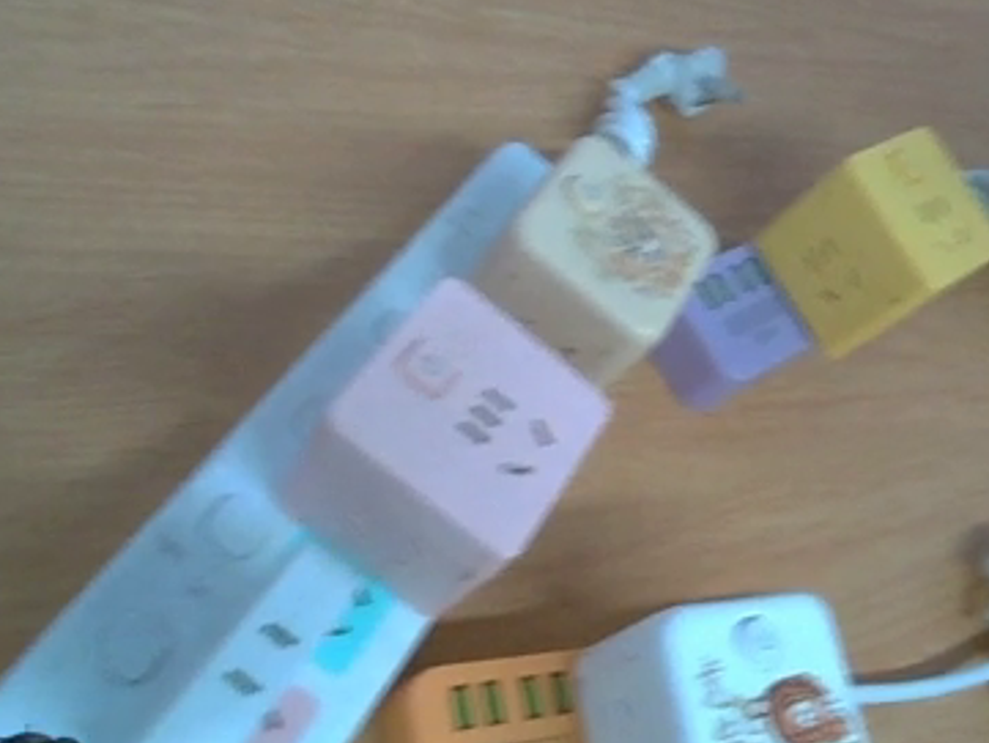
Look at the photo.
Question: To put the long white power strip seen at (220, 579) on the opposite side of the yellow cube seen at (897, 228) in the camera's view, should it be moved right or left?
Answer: Right.

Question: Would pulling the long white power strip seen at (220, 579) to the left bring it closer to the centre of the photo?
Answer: No.

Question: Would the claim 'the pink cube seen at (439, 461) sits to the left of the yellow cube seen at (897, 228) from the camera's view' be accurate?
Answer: Yes.

